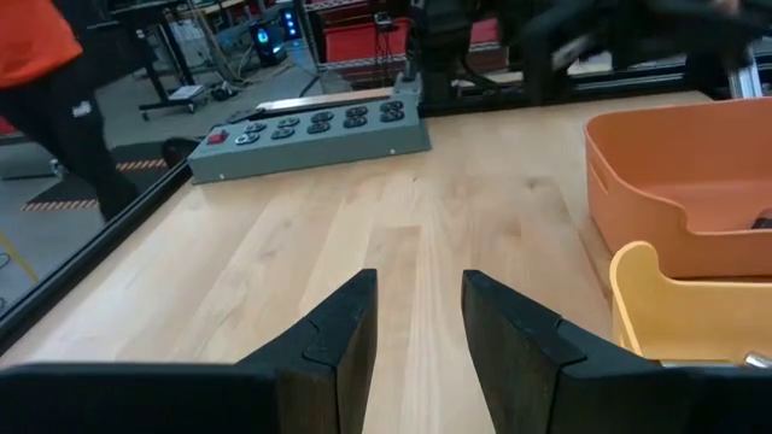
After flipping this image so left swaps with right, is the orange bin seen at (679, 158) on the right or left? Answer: left
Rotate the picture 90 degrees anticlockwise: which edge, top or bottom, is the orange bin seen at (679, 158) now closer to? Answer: top
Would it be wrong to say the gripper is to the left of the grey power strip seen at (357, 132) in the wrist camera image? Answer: yes
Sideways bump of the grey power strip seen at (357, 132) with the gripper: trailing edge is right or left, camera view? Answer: right
